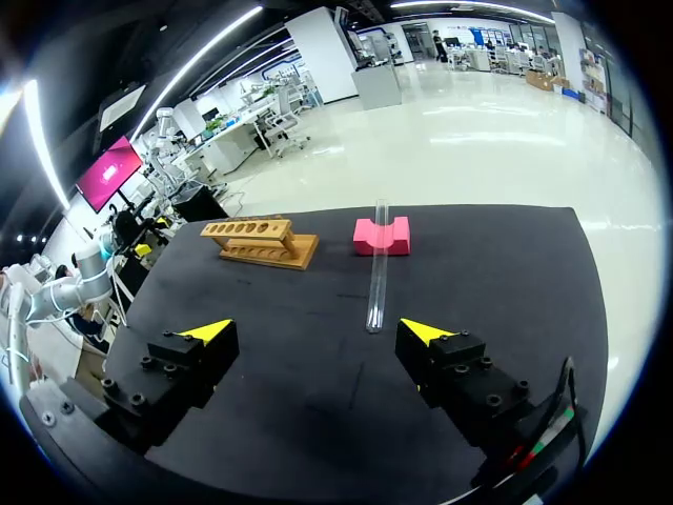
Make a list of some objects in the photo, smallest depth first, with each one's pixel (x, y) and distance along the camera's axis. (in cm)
clear glass test tube: [374, 320], 26.5 cm
pink holder block: [395, 238], 29.6 cm
wooden test tube rack: [268, 242], 41.7 cm
white office chair: [283, 125], 284.3 cm
white desk: [225, 150], 336.7 cm

